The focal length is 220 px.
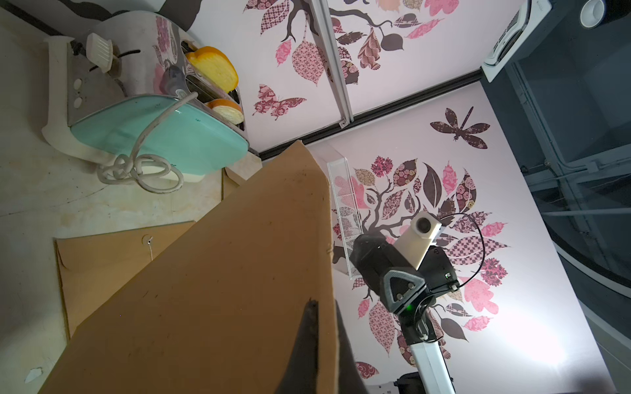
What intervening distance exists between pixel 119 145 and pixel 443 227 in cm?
91.3

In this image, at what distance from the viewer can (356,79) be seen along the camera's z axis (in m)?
0.71

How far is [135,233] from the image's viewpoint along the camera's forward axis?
380 millimetres

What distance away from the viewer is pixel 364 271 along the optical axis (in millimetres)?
327

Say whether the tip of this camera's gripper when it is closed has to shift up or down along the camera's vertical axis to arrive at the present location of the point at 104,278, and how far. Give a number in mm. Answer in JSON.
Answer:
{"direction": "down", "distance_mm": 72}

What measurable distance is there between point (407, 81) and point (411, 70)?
5.4 centimetres

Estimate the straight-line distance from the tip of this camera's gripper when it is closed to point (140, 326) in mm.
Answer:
149

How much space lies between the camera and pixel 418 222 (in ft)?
1.12

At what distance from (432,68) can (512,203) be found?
0.52m

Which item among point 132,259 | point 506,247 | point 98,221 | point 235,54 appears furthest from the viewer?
point 506,247

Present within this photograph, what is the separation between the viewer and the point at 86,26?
1.215 feet

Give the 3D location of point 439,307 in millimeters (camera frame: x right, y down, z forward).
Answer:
(429, 387, 774)

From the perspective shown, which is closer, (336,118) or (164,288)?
(164,288)

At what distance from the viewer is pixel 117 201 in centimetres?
36.8

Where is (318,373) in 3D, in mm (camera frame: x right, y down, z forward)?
(0, 47, 61)

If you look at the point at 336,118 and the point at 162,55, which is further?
the point at 336,118

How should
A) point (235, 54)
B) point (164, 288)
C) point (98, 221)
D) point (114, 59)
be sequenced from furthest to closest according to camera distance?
1. point (235, 54)
2. point (98, 221)
3. point (114, 59)
4. point (164, 288)

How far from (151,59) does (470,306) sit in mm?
1028

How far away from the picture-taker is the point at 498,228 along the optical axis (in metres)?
0.76

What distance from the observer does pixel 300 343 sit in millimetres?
71

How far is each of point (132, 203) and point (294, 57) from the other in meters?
0.47

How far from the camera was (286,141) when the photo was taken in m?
0.98

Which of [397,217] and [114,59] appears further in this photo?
[397,217]

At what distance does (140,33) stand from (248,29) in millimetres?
228

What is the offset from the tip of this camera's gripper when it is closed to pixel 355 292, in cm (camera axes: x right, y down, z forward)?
(14.6, 32.4, 75.8)

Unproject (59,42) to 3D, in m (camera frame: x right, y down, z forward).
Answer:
(-0.378, -0.201, 0.322)

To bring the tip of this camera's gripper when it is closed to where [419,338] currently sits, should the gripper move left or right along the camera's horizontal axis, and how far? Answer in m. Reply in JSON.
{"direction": "right", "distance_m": 0.171}
